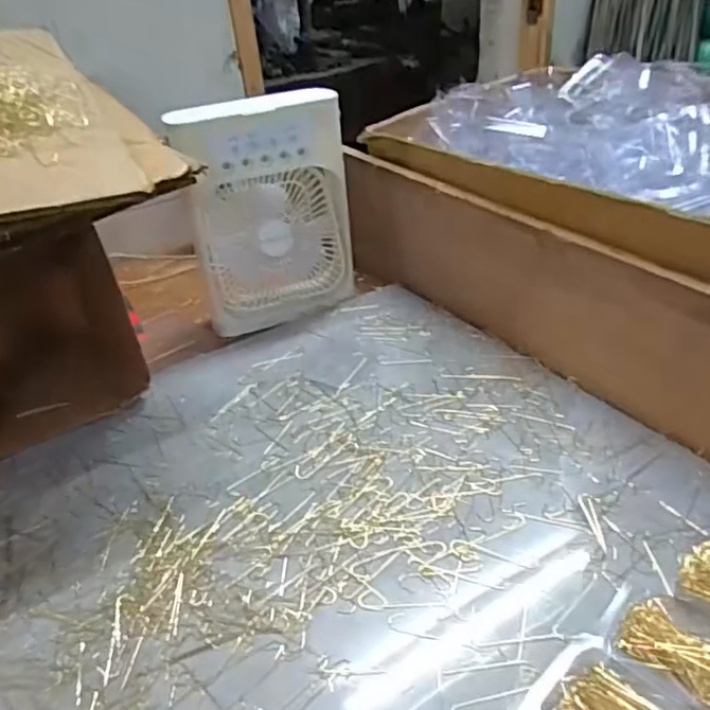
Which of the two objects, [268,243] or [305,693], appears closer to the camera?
[305,693]

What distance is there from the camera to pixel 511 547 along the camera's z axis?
1.541 feet

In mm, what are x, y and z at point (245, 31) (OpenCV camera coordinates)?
(-175, -513, 1065)

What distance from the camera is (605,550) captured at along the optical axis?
458 mm

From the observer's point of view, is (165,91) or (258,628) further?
(165,91)

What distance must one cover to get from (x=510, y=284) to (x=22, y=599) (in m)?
0.530

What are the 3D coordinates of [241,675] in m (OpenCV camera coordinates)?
(-0.074, 0.208, 0.396)

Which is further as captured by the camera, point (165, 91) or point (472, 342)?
point (165, 91)

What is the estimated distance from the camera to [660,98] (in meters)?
0.709

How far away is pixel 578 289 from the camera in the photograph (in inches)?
23.91

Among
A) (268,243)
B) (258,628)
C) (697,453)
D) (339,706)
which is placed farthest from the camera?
(268,243)

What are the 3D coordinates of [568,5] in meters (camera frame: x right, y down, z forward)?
(0.463, -0.752, 1.453)

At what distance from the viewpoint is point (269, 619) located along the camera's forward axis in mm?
429

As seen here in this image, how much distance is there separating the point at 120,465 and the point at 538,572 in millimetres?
384

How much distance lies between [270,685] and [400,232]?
0.573 meters

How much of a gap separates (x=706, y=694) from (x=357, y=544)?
0.244 m

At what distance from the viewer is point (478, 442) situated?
576 mm

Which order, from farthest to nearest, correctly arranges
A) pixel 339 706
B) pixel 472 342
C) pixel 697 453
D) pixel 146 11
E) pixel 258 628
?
pixel 146 11, pixel 472 342, pixel 697 453, pixel 258 628, pixel 339 706

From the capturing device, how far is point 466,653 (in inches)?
15.64

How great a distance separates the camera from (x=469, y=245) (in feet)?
2.296

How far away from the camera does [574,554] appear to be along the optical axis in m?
0.457

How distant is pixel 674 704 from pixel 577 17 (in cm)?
147.4

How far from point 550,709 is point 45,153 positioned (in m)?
0.521
